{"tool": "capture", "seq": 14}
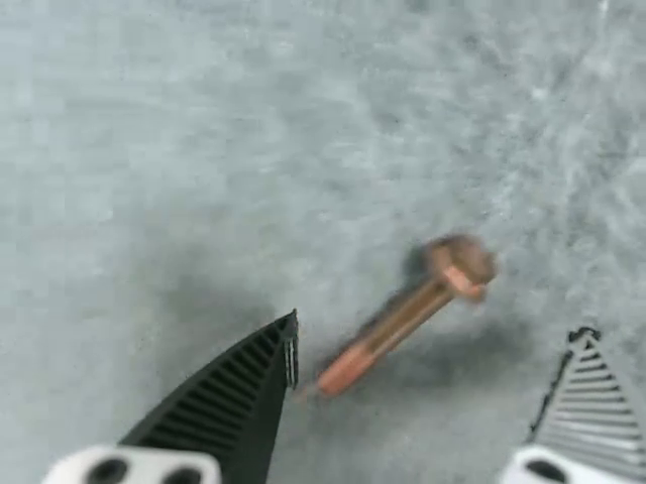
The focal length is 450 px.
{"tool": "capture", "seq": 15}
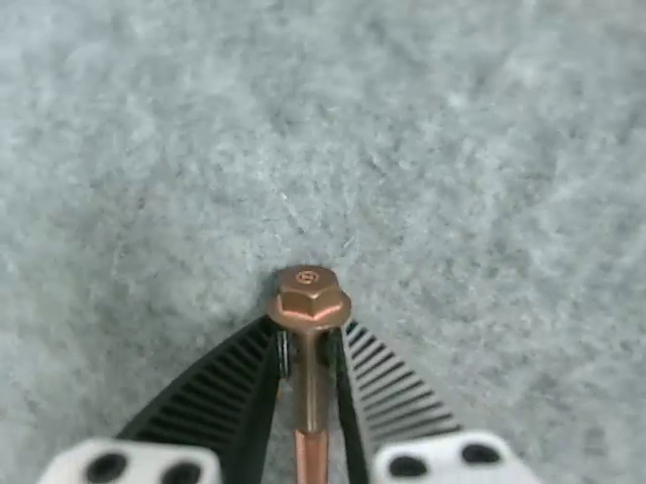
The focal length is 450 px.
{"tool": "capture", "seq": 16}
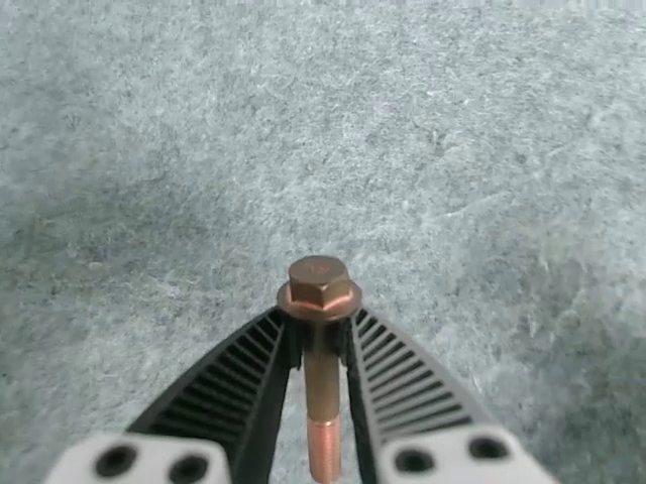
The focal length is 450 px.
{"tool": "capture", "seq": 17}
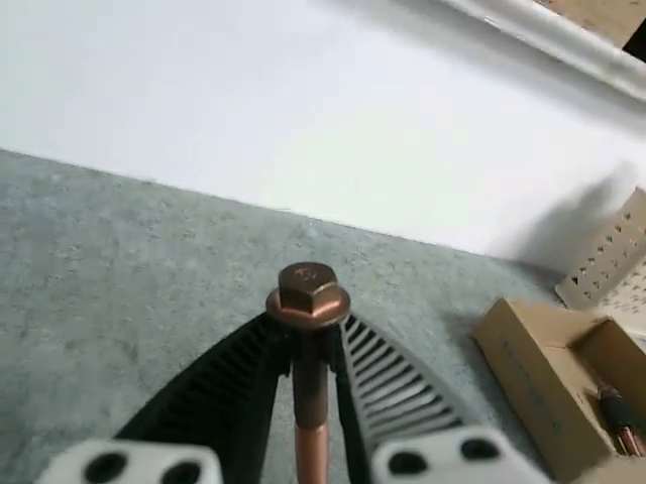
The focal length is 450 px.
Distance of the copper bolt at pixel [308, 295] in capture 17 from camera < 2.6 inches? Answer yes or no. no
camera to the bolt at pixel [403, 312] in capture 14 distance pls 5.4 inches
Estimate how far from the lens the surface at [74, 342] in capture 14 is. 8.6 inches
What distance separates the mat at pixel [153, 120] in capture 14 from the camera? 6.4 inches
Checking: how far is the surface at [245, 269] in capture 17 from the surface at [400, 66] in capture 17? 9.3 inches
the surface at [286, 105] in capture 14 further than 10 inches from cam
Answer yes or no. no
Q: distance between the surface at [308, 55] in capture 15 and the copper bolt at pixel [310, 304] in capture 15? 2.2 inches
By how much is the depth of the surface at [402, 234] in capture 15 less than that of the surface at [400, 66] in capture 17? 12.5 inches
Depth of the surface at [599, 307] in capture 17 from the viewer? 21.6 inches
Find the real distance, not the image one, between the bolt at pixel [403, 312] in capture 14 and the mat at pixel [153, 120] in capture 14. 4.3 inches
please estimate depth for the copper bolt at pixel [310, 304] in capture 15 4.2 inches
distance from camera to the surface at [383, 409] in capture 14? 6.3 inches
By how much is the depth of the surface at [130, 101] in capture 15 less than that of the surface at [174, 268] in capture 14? 2.6 inches
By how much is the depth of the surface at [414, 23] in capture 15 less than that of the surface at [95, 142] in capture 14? 3.3 inches
